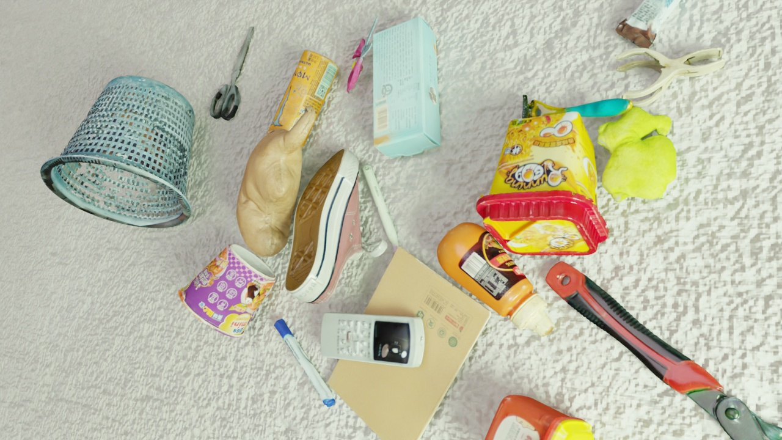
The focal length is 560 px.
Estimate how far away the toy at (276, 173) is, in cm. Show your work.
Edge pixels: (307, 107), (272, 256)
Physical size ≈ 20.8 cm
Size in pixels = sqrt((307 - 272)^2 + (256 - 107)^2) = 153 px
Distance = focal length * physical size / size in pixels = 560 * 20.8 / 153 = 76.1 cm
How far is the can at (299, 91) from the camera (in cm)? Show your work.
Edge pixels: (321, 54), (287, 130)
Physical size ≈ 12.4 cm
Size in pixels = sqrt((321 - 287)^2 + (130 - 54)^2) = 83 px
Distance = focal length * physical size / size in pixels = 560 * 12.4 / 83 = 83.7 cm
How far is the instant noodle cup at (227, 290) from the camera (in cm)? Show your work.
Edge pixels: (249, 251), (204, 322)
Physical size ≈ 12.0 cm
Size in pixels = sqrt((249 - 204)^2 + (322 - 251)^2) = 84 px
Distance = focal length * physical size / size in pixels = 560 * 12.0 / 84 = 80.0 cm
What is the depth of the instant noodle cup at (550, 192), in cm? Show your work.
Edge pixels: (544, 114), (543, 255)
Physical size ≈ 14.7 cm
Size in pixels = sqrt((544 - 543)^2 + (255 - 114)^2) = 141 px
Distance = focal length * physical size / size in pixels = 560 * 14.7 / 141 = 58.4 cm
